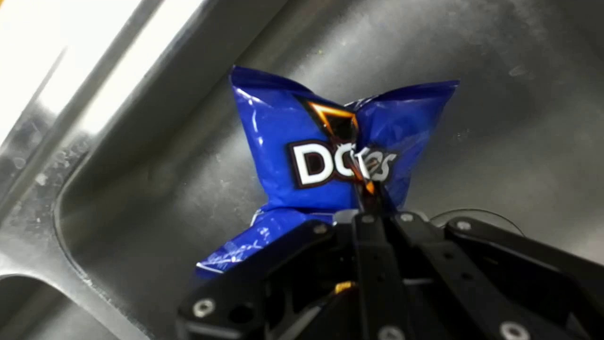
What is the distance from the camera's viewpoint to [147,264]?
283 millimetres

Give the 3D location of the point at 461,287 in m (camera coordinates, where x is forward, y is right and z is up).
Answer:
(0.083, 0.037, -0.029)

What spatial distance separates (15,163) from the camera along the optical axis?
21.5 centimetres

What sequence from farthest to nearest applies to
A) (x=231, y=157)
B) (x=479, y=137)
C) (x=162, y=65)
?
1. (x=231, y=157)
2. (x=479, y=137)
3. (x=162, y=65)

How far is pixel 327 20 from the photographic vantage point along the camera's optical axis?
10.98 inches

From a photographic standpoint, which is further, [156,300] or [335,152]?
[156,300]

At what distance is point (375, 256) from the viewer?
0.094m

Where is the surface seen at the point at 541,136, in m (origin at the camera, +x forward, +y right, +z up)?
(0.283, 0.194, 0.025)

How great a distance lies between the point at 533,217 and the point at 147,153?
34.4cm

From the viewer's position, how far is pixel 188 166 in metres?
0.336

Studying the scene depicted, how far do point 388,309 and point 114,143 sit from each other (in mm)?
209

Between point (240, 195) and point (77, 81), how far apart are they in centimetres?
18.2

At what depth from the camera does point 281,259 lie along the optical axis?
10.3cm

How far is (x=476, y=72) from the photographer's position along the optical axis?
275 mm

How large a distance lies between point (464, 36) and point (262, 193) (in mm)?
221

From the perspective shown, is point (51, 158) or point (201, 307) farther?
point (51, 158)

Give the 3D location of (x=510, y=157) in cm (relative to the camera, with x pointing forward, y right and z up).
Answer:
(29.2, 17.4, 0.7)

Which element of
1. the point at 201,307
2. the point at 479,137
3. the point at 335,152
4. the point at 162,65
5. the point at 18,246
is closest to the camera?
the point at 201,307

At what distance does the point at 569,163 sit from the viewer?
0.286m

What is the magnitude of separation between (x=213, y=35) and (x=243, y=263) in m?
0.152

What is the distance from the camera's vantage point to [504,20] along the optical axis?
0.260 meters

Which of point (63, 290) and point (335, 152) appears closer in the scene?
point (335, 152)

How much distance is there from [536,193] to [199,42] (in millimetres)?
296
